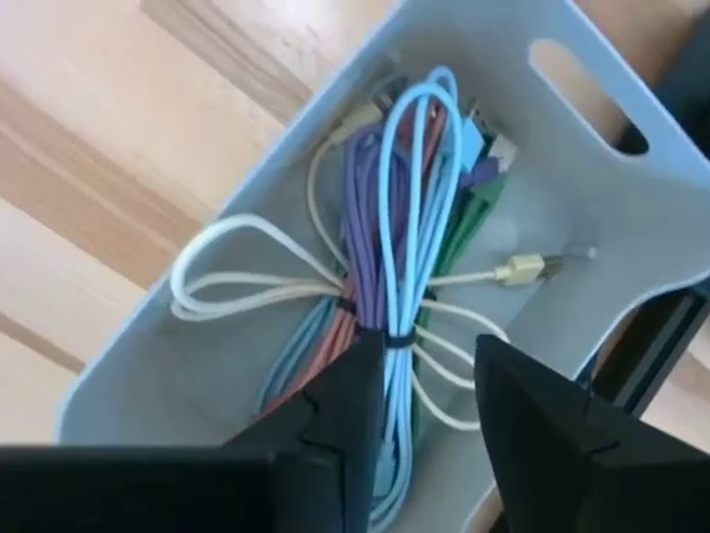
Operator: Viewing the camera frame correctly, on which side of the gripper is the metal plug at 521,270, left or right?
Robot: right
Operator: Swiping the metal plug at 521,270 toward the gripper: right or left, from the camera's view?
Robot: left
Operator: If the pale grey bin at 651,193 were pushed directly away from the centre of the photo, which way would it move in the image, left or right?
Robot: right
